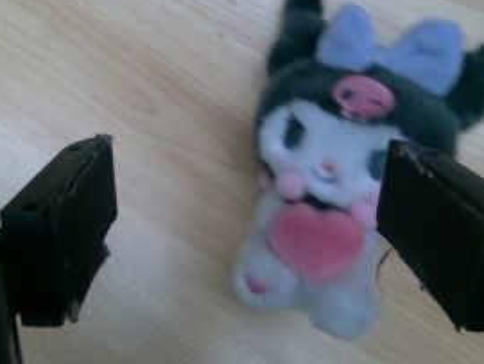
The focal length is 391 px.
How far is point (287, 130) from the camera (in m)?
0.138
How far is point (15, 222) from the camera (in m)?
0.065
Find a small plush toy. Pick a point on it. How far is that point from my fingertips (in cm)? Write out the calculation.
Where the fingertips would meet: pixel (245, 171), depth ~ 11.2 cm
Small plush toy: pixel (332, 194), depth ~ 13.4 cm
Forward = object depth - fingertip depth = 13.4 - 11.2 = 2.2 cm
Right of the fingertips ~ 3.2 cm
Down from the fingertips ~ 0.9 cm
Total distance = sqrt(forward**2 + right**2 + down**2) = sqrt(2.2**2 + 3.2**2 + 0.9**2) = 4.0 cm
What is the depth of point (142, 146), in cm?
18.0
